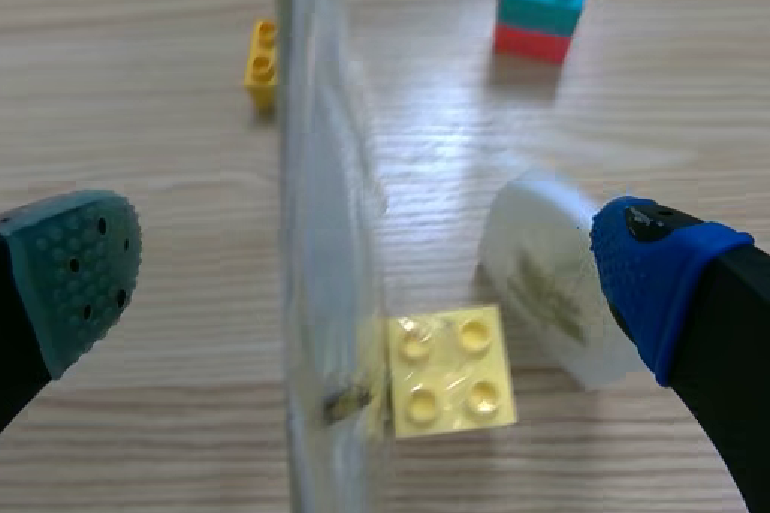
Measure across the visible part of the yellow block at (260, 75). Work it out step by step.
Actual size ≈ 3.7 cm
Opposite edges: (260, 21), (260, 109)
Apparent size = 109 − 21 = 88 px
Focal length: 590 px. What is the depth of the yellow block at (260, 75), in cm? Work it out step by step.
Depth = focal length × actual size / apparent size = 590 × 3.7 / 88 = 24.8 cm
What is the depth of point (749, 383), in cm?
7.7
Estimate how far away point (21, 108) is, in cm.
25.7
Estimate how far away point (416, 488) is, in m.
0.204
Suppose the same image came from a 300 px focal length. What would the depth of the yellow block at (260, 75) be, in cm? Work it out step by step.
Depth = focal length × actual size / apparent size = 300 × 3.7 / 88 = 12.6 cm
